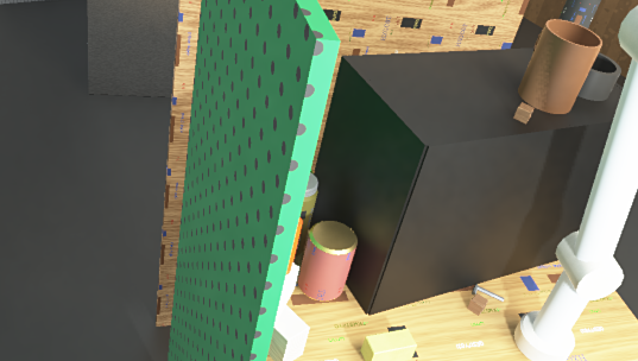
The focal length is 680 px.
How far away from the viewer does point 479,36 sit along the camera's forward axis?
4.966 feet

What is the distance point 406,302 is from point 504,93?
36.7 cm

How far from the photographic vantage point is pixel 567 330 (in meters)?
1.01

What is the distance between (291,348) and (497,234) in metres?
0.39

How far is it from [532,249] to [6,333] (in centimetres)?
132.0

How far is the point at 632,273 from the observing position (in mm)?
2423

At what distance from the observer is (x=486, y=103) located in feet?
3.23

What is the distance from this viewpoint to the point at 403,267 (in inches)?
39.78

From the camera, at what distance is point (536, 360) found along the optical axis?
1.03 metres

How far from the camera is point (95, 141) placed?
2434mm

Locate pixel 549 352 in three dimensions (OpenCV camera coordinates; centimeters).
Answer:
(35.8, 26.7, 101.4)

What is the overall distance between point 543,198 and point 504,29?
22.94 inches

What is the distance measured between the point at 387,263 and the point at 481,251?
0.651 feet

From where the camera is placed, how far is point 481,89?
3.337 feet

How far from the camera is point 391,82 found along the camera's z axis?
974mm

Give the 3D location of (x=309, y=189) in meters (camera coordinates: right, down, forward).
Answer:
(-0.013, 0.014, 1.038)

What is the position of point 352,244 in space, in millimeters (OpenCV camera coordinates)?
(51, 95, 1012)
